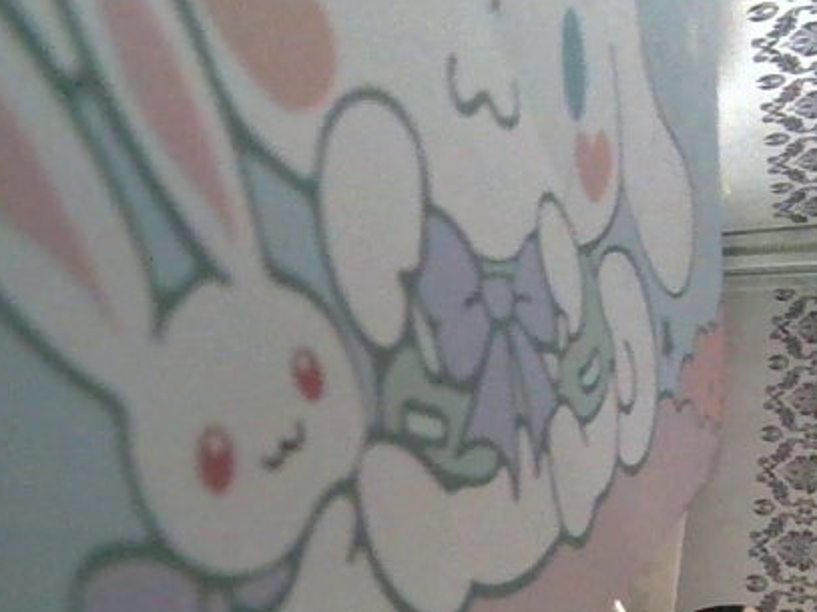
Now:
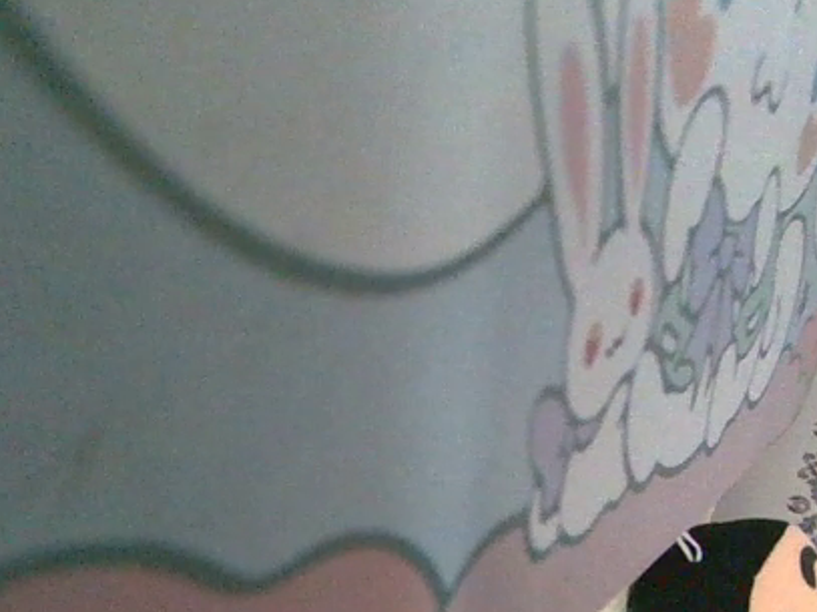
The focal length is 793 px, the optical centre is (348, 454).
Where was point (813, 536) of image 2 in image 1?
out of view
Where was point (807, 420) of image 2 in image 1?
[746, 500]
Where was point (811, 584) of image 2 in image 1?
out of view
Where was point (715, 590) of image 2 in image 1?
out of view
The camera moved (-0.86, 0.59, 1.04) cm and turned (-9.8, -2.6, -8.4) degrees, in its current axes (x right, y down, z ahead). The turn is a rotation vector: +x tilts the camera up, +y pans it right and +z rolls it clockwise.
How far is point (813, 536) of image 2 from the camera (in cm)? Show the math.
Same point in image 1: out of view, so can't triangulate
Depth by eye ~ 57.7 cm
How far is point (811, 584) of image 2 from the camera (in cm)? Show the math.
Same point in image 1: out of view, so can't triangulate
Depth by eye ~ 37.6 cm
